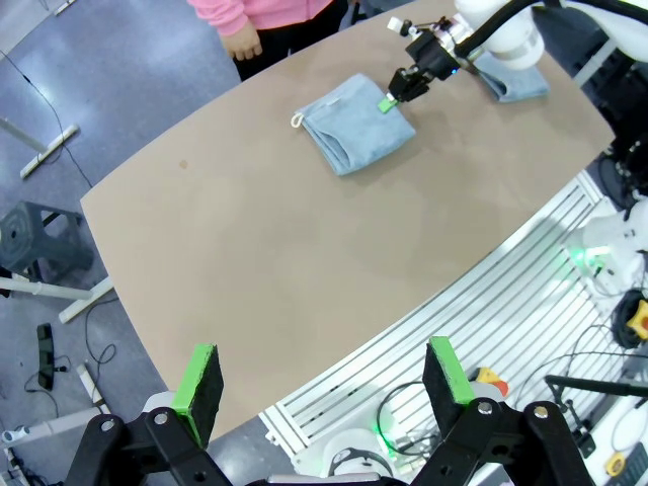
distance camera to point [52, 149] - 170.6cm
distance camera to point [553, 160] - 69.5cm
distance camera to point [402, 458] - 65.9cm
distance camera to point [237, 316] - 65.2cm
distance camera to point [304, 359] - 63.3cm
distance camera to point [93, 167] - 170.0cm
